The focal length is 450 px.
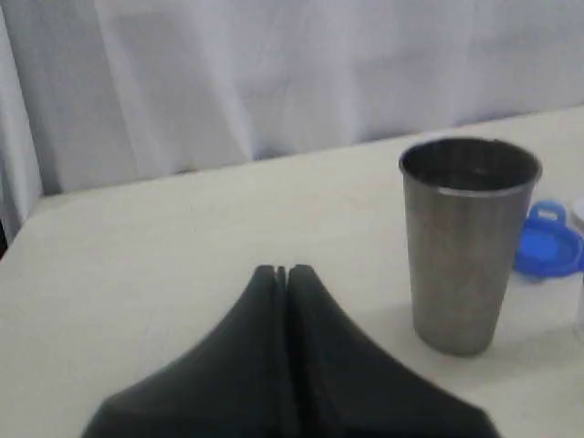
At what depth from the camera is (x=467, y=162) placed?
1.100 ft

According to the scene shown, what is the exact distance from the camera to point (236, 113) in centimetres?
66.3

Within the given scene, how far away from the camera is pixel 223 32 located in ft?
1.99

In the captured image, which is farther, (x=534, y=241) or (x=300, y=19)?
(x=300, y=19)

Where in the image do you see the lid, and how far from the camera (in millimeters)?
(547, 244), 440 millimeters

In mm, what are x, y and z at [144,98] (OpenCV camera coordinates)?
(-203, -140, 630)

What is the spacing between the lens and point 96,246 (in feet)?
1.80

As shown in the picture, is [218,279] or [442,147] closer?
[442,147]

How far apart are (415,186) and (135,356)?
272mm

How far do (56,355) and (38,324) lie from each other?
0.06 m

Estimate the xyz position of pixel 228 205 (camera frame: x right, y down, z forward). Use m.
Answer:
(-0.083, 0.010, 0.604)

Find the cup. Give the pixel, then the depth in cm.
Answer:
[464, 240], 28.6 cm

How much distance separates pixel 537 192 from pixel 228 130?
0.42m

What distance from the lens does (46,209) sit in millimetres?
658

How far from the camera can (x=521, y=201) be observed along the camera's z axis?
0.28 metres

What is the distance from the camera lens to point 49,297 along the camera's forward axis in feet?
1.54

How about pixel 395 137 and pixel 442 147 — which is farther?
pixel 395 137

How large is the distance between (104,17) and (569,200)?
606 millimetres

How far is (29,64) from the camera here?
1.920 ft
